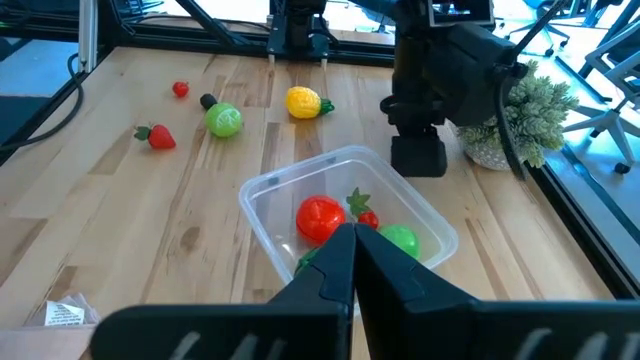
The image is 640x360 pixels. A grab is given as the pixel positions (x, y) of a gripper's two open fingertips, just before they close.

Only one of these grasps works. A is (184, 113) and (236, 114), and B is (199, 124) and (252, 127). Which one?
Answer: B

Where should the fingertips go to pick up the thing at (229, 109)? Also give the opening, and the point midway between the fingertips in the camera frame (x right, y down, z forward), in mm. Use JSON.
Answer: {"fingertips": [[199, 131], [249, 127]], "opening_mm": 72, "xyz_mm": [-151, -77, 481]}

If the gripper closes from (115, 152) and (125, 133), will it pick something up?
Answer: No

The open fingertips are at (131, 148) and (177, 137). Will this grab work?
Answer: Yes

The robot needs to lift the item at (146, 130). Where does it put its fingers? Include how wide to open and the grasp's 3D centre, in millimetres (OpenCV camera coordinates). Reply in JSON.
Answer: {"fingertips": [[124, 142], [186, 142]], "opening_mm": 80, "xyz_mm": [-238, -53, 448]}

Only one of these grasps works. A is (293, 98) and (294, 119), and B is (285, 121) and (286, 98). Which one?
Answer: A

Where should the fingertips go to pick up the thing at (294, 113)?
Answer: [[283, 107], [336, 109]]

